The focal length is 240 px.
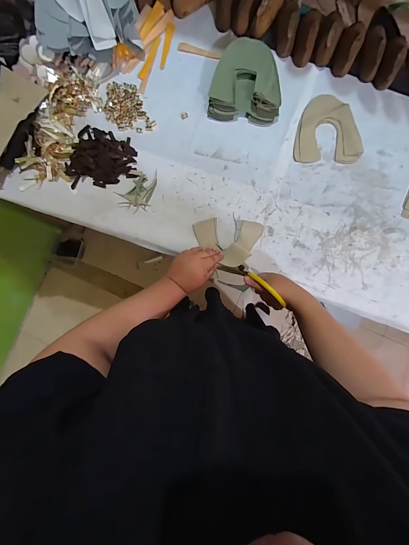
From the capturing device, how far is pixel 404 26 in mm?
755

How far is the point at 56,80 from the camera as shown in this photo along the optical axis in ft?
1.976

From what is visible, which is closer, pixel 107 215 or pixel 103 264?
pixel 107 215

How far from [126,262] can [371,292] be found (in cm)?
116.2

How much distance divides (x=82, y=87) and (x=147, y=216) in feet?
1.219

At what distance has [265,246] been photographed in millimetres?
602

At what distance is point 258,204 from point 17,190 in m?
0.605

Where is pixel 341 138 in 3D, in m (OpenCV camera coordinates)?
(0.345, -0.338, 0.612)

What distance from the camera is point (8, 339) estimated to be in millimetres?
1384

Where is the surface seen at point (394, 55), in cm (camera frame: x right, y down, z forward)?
(44.9, -51.5, 57.5)

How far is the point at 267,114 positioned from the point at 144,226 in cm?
41.1

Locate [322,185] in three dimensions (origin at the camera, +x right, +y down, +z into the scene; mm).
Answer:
(296, -218, 610)

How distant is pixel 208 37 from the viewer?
63.0 centimetres

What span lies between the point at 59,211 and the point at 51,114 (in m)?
0.248

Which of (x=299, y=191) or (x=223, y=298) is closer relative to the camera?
(x=299, y=191)

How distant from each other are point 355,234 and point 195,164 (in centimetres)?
43.5

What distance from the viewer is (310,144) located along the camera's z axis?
0.616 meters

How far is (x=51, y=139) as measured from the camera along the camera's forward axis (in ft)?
1.967

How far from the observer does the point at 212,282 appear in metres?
1.364

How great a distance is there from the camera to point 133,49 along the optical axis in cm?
61.6

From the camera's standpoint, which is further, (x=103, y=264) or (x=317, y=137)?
(x=103, y=264)
